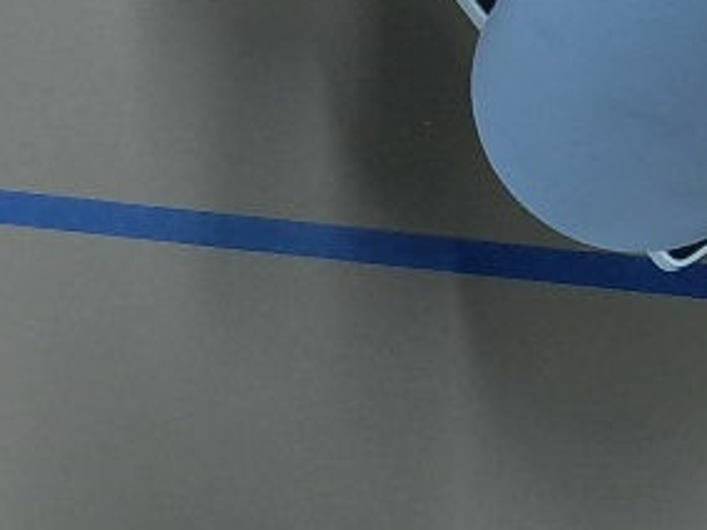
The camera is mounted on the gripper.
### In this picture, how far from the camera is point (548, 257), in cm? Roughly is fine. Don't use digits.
Thirty-three centimetres

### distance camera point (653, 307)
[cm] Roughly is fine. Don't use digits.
Thirty-two centimetres

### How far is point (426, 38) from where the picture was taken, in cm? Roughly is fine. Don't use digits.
Thirty-four centimetres

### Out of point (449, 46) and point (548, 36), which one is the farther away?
Point (449, 46)

